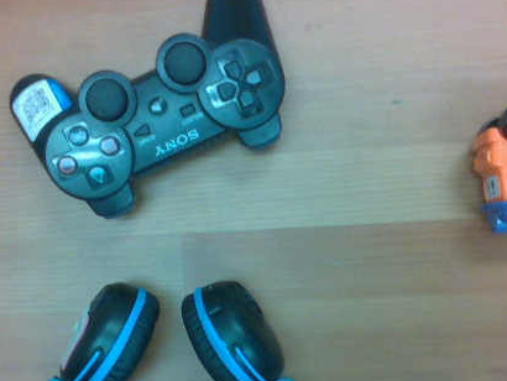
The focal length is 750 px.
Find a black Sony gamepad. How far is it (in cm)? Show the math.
Location: (214, 83)
Opposite edges: (42, 161), (274, 50)
Apparent span = √((274 − 42)² + (161 − 50)²) = 257 px
Actual span ≈ 13.2 cm
Depth = focal length × actual span ÷ apparent span = 750 × 13.2 ÷ 257 = 38.5 cm
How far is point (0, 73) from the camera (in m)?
0.447
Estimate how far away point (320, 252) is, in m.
0.427
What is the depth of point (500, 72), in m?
0.430
